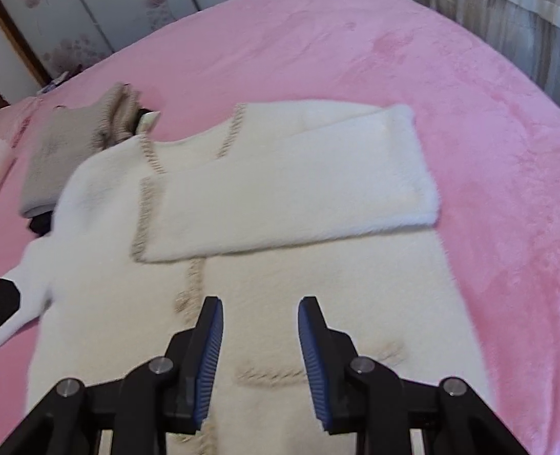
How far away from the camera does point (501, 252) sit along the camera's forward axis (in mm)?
258

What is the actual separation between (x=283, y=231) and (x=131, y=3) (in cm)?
218.7

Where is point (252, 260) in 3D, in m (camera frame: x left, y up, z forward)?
(0.029, -0.035, 0.330)

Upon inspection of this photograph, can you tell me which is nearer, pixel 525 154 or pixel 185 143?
pixel 525 154

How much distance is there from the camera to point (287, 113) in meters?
0.456

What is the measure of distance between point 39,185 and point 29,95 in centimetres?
204.6

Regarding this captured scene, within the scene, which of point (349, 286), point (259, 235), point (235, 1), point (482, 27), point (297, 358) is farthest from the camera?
point (235, 1)

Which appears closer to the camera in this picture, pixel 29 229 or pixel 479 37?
pixel 29 229

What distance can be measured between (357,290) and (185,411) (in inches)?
9.22

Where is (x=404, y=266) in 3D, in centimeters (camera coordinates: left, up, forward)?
(-11.8, -3.7, 28.0)

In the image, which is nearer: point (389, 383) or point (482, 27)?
point (389, 383)

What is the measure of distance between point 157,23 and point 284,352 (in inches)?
89.43

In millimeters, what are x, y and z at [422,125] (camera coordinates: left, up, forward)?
(-195, 137, 380)

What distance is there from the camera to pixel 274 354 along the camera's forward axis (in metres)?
0.263

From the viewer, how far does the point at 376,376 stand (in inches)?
2.92

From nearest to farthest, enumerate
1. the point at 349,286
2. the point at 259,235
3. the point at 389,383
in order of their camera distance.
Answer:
the point at 389,383 < the point at 349,286 < the point at 259,235

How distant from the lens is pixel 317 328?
10.1cm

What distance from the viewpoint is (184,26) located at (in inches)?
43.42

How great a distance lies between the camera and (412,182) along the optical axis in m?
0.322

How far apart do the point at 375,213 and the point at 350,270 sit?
0.223 ft

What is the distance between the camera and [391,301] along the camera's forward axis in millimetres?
264

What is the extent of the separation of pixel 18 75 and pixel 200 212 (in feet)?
7.992

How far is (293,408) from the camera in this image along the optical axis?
0.758 feet
